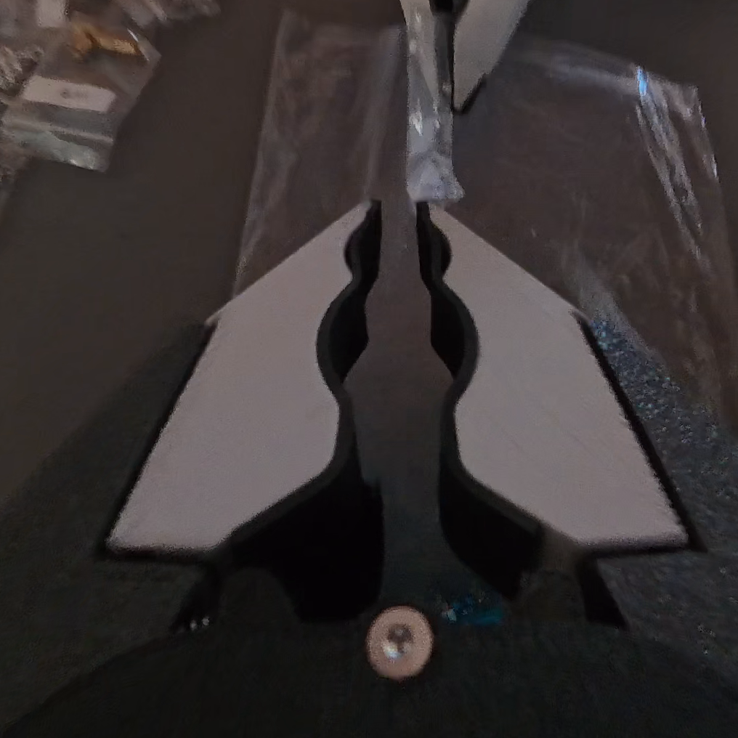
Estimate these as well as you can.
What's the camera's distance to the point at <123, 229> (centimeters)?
19.5 centimeters
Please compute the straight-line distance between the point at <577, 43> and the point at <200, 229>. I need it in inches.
6.7 inches
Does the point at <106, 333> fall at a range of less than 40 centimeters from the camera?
Yes
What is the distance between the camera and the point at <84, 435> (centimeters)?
8.1 centimeters
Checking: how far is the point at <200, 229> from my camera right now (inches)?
7.7 inches
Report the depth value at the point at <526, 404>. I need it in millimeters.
81 millimeters
